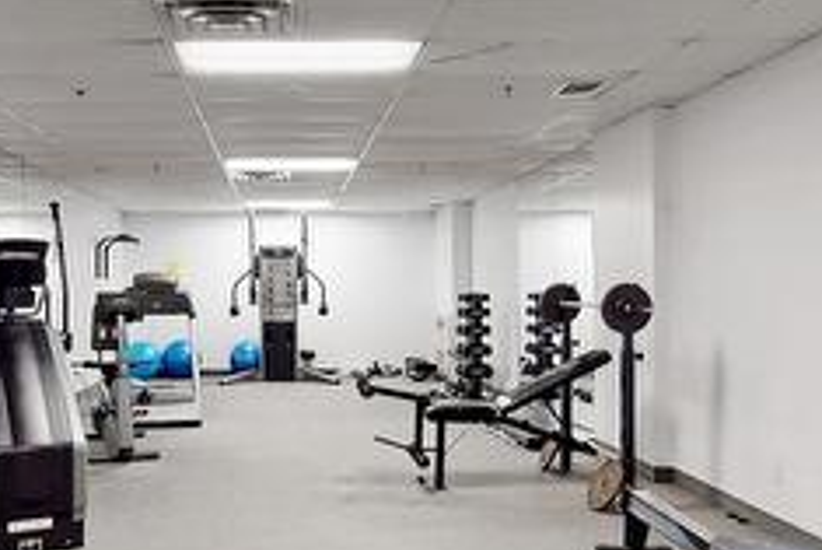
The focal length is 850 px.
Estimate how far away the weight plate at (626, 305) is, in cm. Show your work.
Endpoints: (599, 308), (653, 308)
Real size ≈ 29.0 cm
Apparent size = 653 − 599 = 54 px
Distance = focal length × real size / apparent size = 850 × 29.0 / 54 = 456.5 cm
